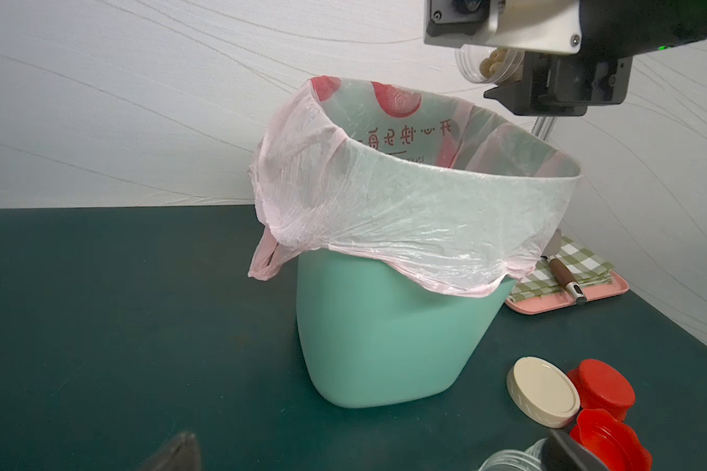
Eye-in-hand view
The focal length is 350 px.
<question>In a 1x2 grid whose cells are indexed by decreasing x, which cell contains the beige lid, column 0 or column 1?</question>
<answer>column 0</answer>
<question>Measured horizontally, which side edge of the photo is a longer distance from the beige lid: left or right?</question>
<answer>left</answer>
